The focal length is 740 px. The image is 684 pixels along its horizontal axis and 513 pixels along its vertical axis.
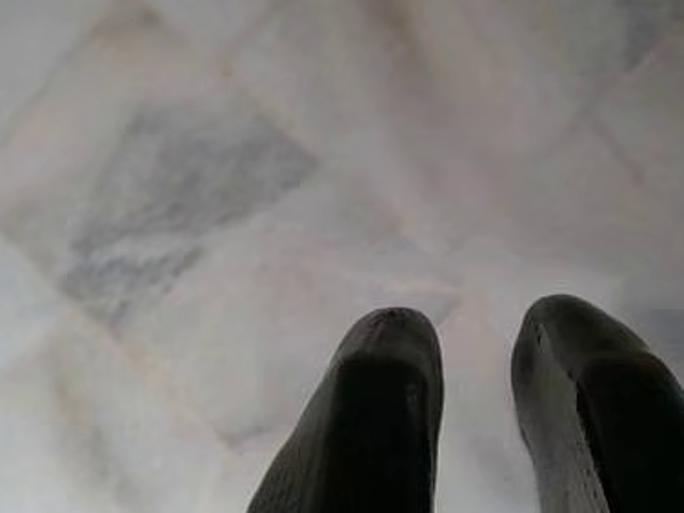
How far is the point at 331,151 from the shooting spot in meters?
0.692

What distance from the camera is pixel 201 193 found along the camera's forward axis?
0.711m

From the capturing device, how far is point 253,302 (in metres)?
0.690

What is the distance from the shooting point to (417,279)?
0.667 metres

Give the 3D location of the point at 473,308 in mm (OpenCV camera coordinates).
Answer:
(118, 47, 656)

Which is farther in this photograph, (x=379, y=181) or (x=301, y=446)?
(x=379, y=181)

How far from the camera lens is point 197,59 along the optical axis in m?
0.737

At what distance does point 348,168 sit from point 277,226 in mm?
84

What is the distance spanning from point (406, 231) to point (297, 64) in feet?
0.625

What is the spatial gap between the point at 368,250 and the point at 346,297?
0.155ft

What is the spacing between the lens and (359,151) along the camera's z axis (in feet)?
2.257

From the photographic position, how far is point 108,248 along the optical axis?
0.722 meters

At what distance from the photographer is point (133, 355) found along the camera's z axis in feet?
2.310

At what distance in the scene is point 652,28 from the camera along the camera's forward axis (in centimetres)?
66.6

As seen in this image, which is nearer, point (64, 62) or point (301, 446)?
point (301, 446)

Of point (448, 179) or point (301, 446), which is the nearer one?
point (301, 446)

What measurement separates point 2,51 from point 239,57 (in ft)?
0.880

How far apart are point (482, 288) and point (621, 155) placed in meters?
0.174

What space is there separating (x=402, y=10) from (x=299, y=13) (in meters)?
0.099

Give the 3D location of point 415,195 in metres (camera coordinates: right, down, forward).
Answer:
(0.067, -0.054, 0.675)

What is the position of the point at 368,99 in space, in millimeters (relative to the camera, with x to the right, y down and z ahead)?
(25, -144, 693)
